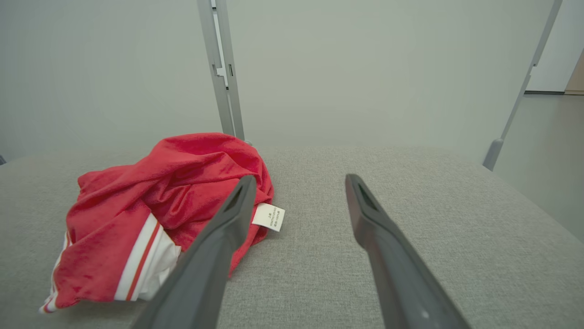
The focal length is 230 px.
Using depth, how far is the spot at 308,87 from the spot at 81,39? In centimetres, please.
72.6 cm.
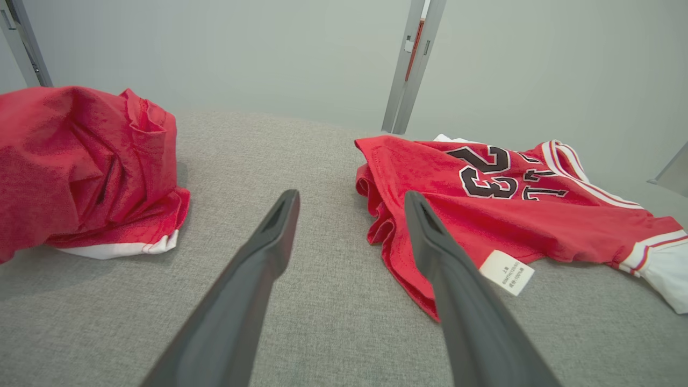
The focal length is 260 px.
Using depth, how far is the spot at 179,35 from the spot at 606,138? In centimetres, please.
129.3 cm.
